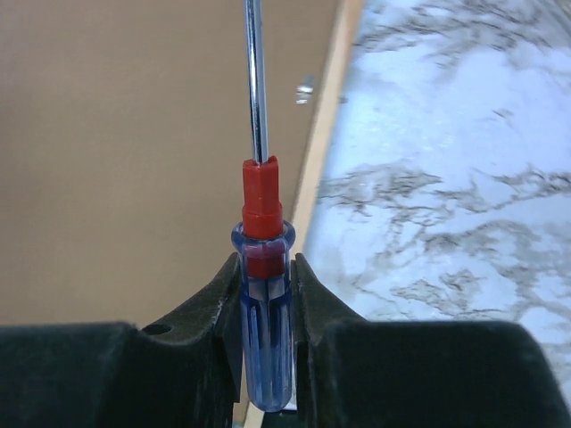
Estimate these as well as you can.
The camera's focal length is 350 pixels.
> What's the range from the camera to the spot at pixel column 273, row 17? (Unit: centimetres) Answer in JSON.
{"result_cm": 27.4}
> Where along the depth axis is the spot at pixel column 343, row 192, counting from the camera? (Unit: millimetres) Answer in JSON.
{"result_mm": 289}
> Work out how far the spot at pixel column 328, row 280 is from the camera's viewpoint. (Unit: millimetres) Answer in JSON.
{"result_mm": 300}
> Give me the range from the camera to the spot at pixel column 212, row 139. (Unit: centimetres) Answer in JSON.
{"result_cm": 28.8}
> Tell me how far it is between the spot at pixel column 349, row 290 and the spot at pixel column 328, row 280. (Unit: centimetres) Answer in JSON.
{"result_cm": 1.9}
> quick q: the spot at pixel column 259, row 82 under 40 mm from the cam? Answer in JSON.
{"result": false}
